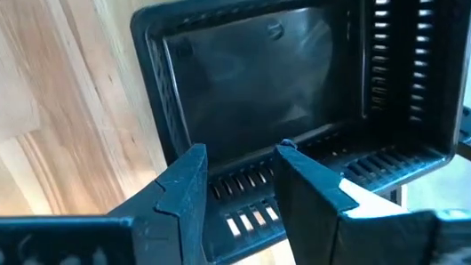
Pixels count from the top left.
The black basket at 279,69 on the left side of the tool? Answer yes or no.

No.

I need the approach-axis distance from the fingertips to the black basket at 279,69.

14.9 centimetres.

